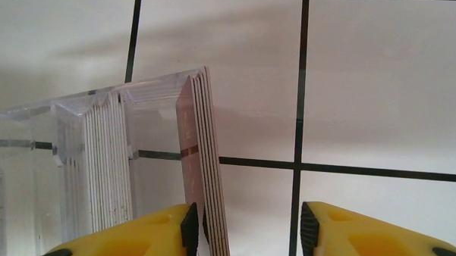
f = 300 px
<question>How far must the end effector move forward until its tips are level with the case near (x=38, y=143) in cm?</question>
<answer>roughly 7.7 cm</answer>
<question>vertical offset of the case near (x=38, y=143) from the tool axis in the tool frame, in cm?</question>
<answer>2.3 cm down</answer>
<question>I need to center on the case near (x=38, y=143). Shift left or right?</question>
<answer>left</answer>
